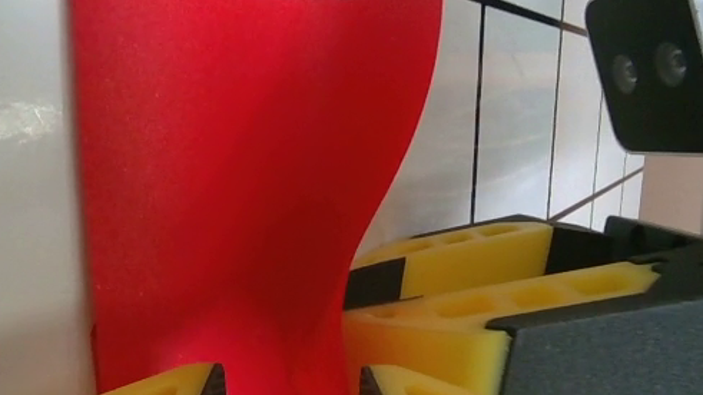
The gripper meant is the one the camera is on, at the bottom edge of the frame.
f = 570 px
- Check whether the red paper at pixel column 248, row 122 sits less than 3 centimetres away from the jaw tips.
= no
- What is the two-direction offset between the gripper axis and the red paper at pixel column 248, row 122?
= left: 0.9 centimetres / up: 3.2 centimetres
